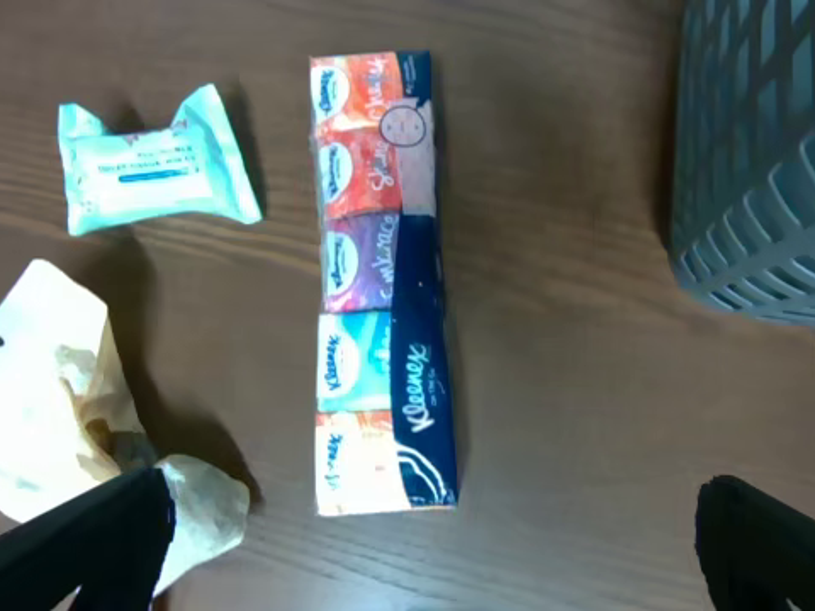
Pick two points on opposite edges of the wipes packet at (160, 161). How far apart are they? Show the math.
True size ≈ 11.2 cm
Edge pixels: (63, 172), (241, 152)
Size in pixels = √((241 − 63)² + (172 − 152)²) = 179 px
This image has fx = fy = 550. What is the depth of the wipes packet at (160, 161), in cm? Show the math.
Depth = focal length × true size ÷ size in pixels = 550 × 11.2 ÷ 179 = 34.4 cm
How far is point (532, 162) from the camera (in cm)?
37.6
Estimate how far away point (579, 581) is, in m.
0.321
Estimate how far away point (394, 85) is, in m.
0.328
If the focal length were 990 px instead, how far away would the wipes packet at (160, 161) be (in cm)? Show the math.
Depth = focal length × true size ÷ size in pixels = 990 × 11.2 ÷ 179 = 61.9 cm
